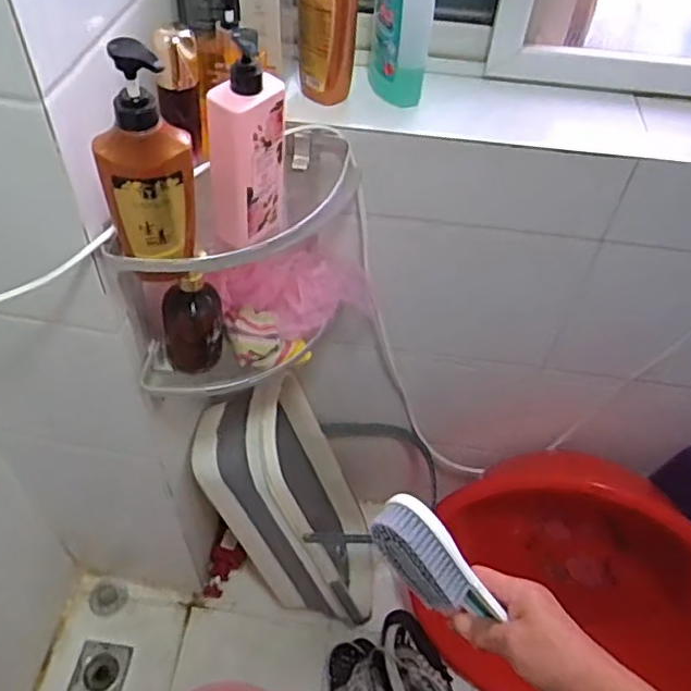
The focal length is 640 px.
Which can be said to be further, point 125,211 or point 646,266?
point 646,266

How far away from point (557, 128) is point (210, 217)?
52.7 cm

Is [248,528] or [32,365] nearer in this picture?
[32,365]

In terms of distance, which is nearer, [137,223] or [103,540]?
[137,223]

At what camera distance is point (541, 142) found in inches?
35.99

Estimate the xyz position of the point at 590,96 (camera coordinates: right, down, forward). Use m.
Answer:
(0.338, -0.345, 0.865)

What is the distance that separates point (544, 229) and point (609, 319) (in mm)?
207

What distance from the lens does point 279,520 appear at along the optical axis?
1.138 metres

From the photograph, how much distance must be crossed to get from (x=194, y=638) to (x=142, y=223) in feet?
3.643

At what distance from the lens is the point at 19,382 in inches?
40.62

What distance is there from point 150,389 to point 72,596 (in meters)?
0.840

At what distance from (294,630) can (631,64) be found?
4.121 ft

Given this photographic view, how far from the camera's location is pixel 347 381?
1.236 meters

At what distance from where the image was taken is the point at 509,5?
79.8 cm

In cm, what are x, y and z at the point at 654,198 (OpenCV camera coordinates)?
(40.7, -19.5, 83.9)

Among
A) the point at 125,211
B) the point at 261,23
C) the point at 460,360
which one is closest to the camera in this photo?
the point at 125,211

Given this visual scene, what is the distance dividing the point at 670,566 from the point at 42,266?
3.807 ft

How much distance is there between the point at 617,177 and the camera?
0.807m

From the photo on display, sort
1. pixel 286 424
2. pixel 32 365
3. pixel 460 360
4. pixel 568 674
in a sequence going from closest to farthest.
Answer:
pixel 568 674
pixel 32 365
pixel 460 360
pixel 286 424

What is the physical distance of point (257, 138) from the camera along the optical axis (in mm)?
607

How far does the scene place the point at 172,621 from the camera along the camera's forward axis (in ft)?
4.731

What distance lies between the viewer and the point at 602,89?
85.7 cm

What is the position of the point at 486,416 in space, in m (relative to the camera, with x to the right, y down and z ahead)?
(0.278, 0.136, 1.288)
